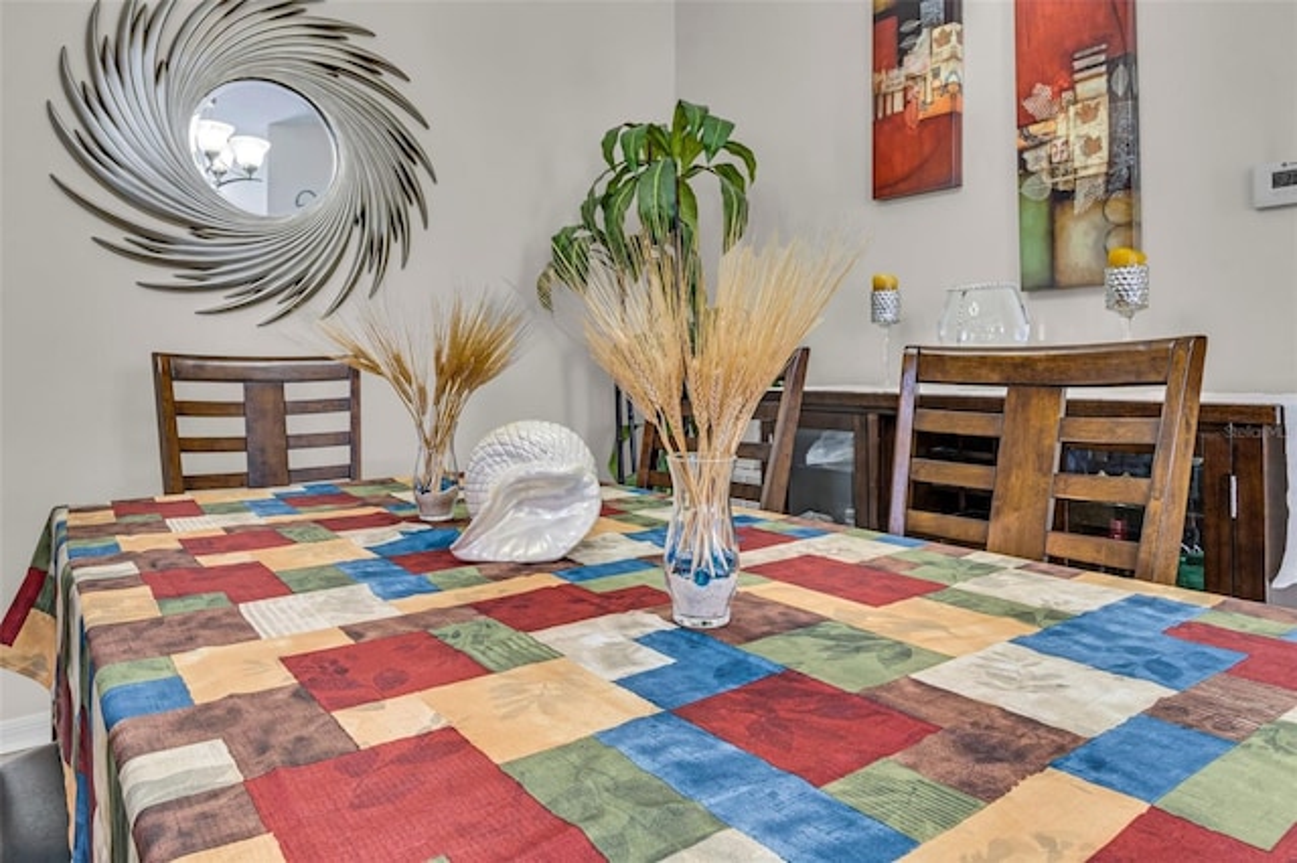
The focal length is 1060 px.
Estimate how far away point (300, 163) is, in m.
3.027
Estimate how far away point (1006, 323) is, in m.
2.598
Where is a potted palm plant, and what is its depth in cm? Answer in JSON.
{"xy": [655, 209], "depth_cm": 301.8}
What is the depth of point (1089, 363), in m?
1.572
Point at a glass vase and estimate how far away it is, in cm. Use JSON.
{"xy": [700, 541], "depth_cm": 121.0}
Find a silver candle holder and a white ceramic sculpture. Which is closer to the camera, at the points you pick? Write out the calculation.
Silver candle holder: at (886, 319), depth ≈ 284.6 cm
White ceramic sculpture: at (527, 495), depth ≈ 148.7 cm
Depths: 148.7 < 284.6
Closer to the camera: white ceramic sculpture
